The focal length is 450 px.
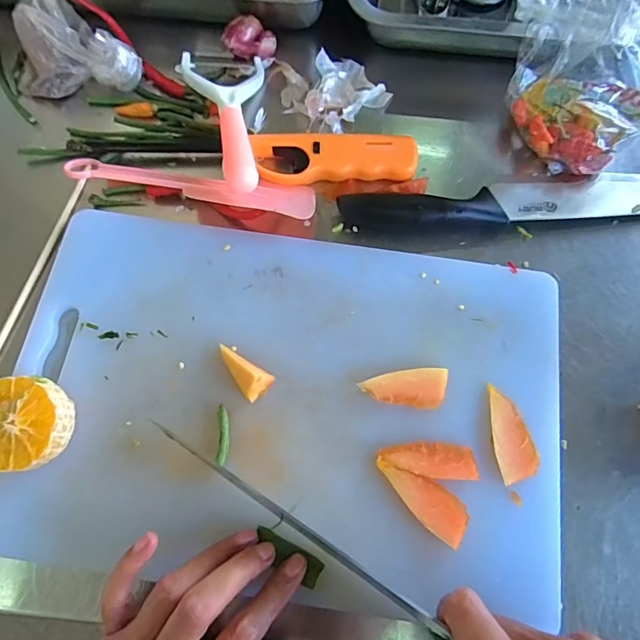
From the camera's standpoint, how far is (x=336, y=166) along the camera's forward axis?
341 millimetres

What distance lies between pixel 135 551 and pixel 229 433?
3.07 inches

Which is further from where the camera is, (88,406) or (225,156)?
(225,156)

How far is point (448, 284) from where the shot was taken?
0.314m

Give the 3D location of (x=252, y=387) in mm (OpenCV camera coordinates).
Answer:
(-42, 42, 283)

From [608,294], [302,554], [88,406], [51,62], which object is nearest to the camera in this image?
[302,554]

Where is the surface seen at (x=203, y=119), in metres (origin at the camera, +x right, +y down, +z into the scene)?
(-0.095, -0.164, 0.376)

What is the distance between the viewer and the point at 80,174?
35.0cm

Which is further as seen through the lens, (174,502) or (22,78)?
(22,78)

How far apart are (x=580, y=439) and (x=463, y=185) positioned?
0.654ft

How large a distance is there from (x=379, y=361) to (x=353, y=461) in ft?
0.215

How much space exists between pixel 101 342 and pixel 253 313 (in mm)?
102

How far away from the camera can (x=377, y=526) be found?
0.867 feet

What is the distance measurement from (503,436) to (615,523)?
86mm

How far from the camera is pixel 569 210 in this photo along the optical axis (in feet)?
1.092

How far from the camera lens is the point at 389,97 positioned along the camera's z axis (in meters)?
0.379

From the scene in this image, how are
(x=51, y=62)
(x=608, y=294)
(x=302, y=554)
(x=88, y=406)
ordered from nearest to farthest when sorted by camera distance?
1. (x=302, y=554)
2. (x=88, y=406)
3. (x=608, y=294)
4. (x=51, y=62)

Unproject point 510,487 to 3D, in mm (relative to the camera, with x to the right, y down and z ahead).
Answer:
(115, 101, 267)

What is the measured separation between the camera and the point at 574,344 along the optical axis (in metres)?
0.307

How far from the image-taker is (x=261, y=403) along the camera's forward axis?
0.288m

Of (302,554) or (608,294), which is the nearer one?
(302,554)

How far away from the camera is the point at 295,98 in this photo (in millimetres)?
374

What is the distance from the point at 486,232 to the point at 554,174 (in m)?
0.077
